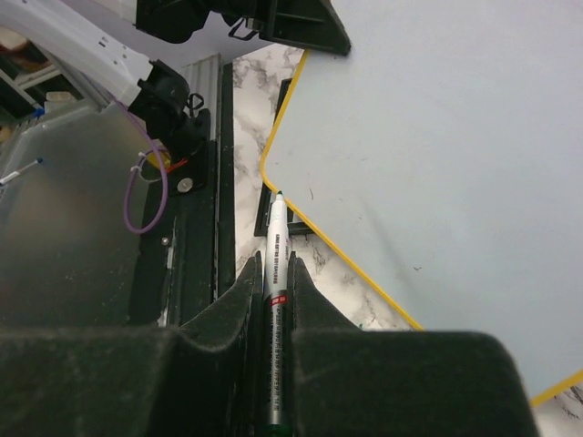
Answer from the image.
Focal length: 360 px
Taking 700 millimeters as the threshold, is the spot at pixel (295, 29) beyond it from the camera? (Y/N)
N
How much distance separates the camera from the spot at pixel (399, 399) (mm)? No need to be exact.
34 millimeters
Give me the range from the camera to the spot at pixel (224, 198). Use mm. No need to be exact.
553 millimeters
